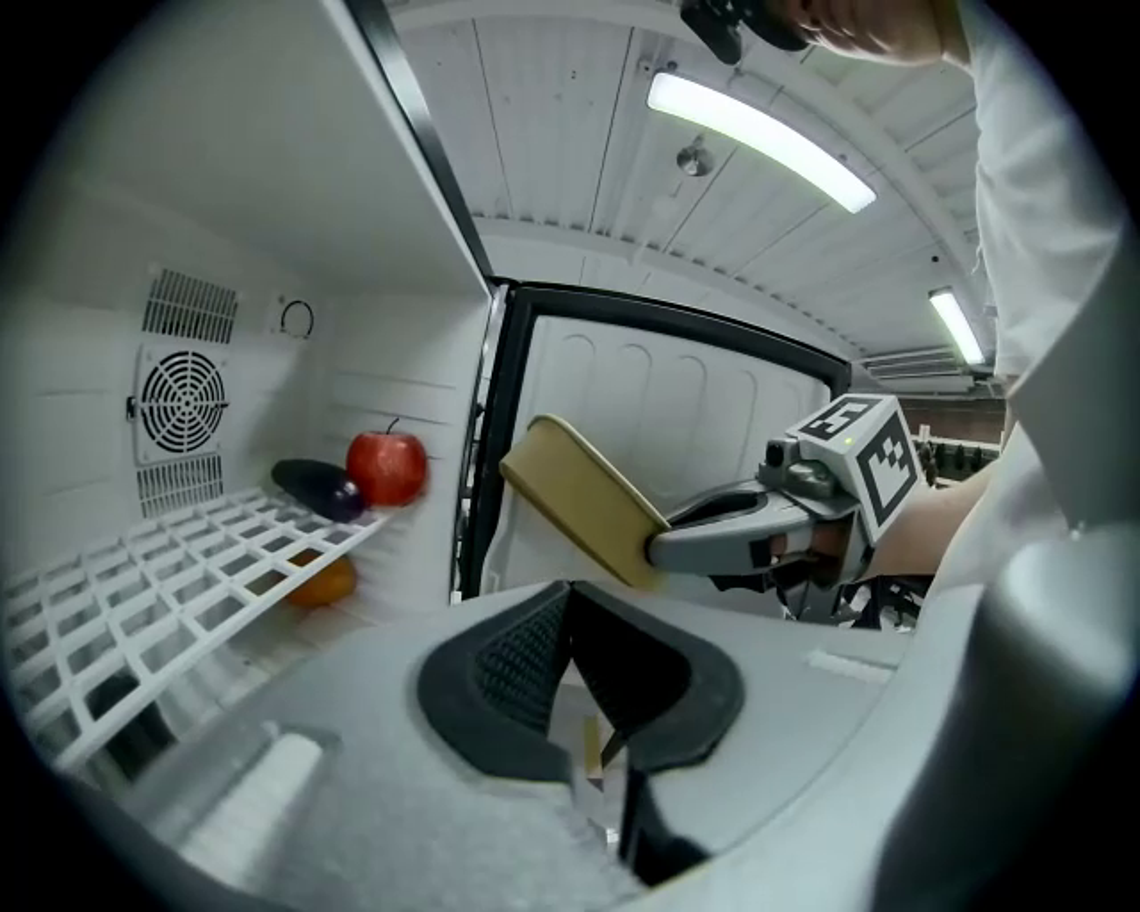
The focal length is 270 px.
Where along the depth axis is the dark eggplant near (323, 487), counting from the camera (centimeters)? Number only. 17
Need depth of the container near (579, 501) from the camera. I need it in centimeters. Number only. 17
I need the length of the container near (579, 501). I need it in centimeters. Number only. 11
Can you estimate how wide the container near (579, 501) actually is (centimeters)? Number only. 5
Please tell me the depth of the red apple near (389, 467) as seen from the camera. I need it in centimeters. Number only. 21
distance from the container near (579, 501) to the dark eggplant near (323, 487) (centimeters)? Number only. 21
